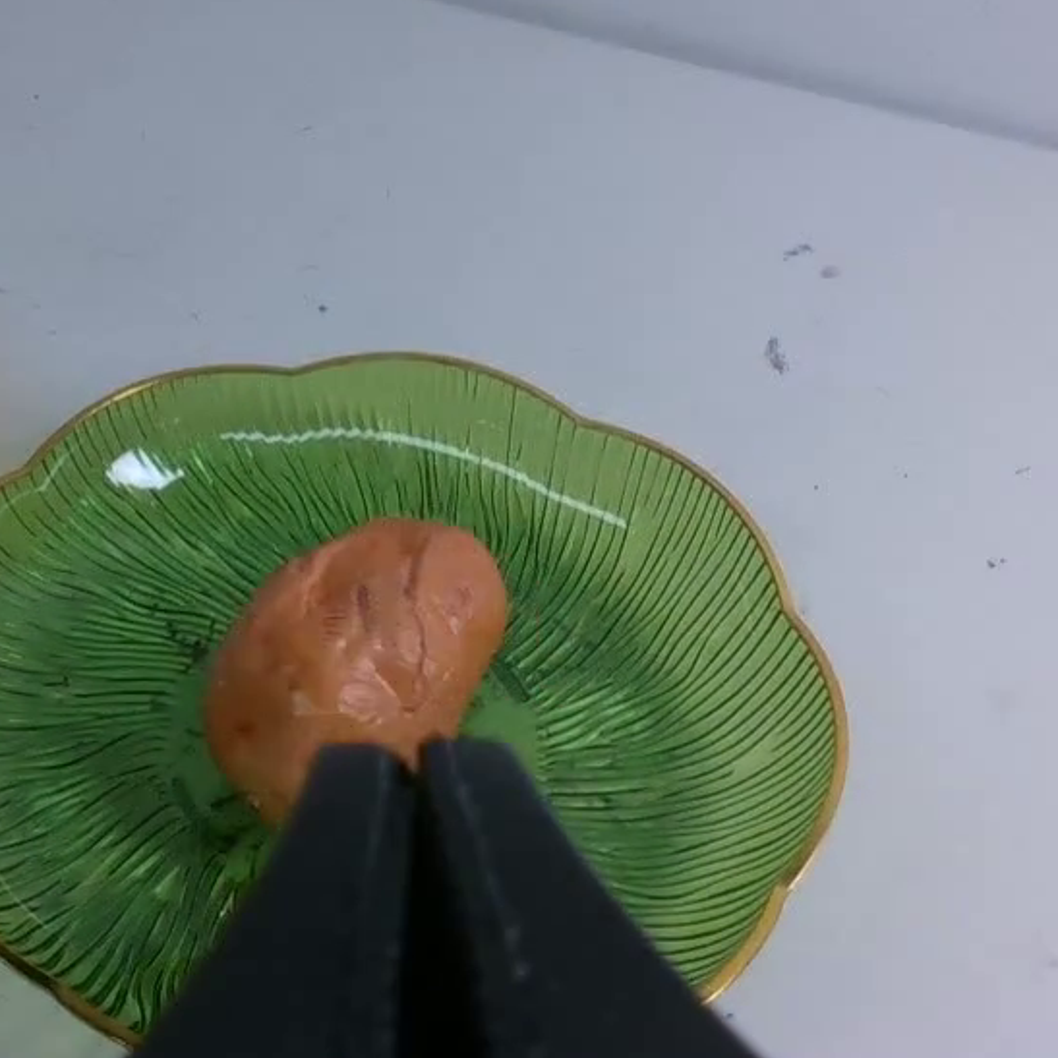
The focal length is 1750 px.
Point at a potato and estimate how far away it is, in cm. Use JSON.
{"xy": [366, 635], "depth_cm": 44.2}
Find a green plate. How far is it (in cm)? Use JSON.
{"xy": [82, 838], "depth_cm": 45.5}
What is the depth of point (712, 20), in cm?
80.3
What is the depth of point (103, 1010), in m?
0.40
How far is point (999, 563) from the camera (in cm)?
56.8
